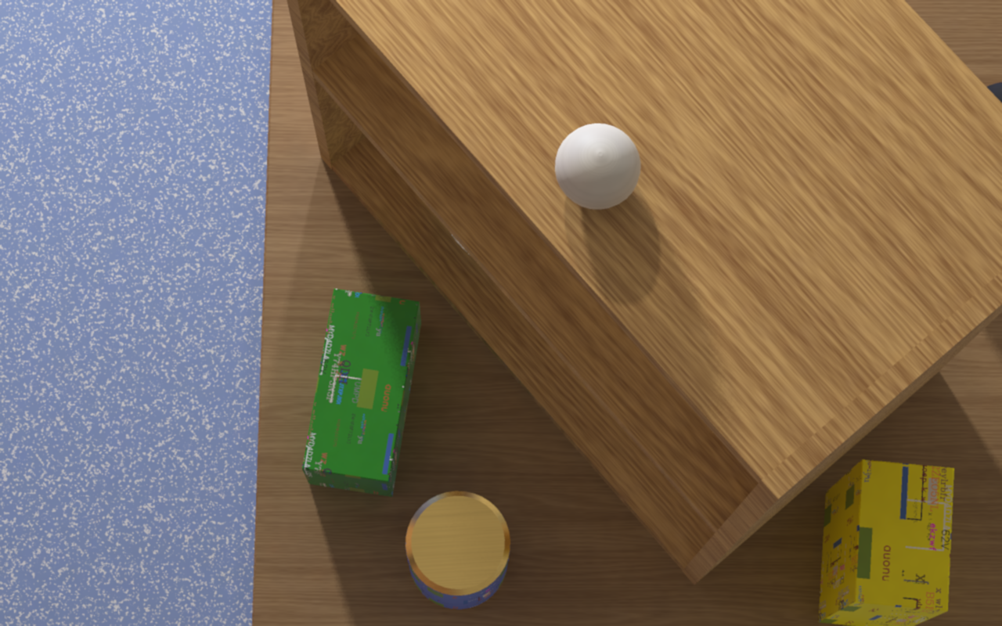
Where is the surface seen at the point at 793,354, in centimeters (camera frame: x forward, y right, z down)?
(122.9, 16.4, 2.3)

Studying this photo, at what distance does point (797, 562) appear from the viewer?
1.657 m

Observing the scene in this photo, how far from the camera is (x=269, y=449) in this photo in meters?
1.670

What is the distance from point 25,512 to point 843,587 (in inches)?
41.09

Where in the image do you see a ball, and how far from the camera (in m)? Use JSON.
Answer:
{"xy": [597, 166], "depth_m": 1.203}

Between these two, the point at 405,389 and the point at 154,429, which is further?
the point at 154,429

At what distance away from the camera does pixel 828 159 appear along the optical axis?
1.255 metres

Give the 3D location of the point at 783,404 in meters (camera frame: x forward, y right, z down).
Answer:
(1.222, 0.157, 0.051)

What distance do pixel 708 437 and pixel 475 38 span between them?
332 millimetres

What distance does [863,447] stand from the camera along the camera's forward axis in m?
1.678

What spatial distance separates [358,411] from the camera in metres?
1.602

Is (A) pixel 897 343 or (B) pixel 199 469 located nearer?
(A) pixel 897 343

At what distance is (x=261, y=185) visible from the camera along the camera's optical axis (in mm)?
2369

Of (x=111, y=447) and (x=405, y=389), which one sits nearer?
(x=405, y=389)

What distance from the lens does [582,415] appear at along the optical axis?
166.6 centimetres

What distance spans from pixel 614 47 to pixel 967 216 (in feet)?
0.732

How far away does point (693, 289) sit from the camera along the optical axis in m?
1.237

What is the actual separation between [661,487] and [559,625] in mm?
129
